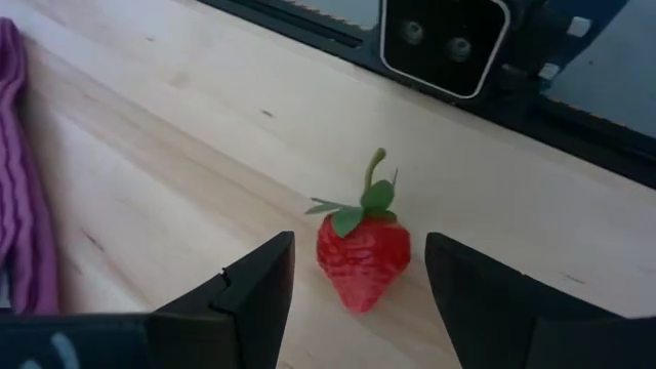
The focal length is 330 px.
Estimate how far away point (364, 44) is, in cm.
16.3
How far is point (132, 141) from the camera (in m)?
0.166
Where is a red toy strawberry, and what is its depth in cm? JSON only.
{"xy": [363, 240], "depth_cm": 10.2}
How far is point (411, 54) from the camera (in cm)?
13.0
